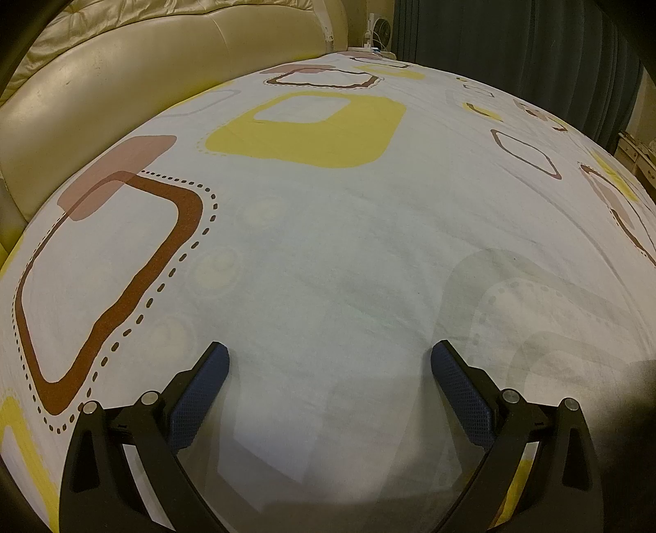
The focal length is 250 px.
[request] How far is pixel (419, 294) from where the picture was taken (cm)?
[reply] 11.5 centimetres
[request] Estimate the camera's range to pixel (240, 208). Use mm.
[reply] 155 millimetres
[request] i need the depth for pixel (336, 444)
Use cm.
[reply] 7.8 centimetres
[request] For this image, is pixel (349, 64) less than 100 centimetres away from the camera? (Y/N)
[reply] Y
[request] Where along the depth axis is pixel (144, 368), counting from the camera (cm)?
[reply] 9.1 centimetres
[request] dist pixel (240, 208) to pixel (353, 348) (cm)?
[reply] 11.5 centimetres
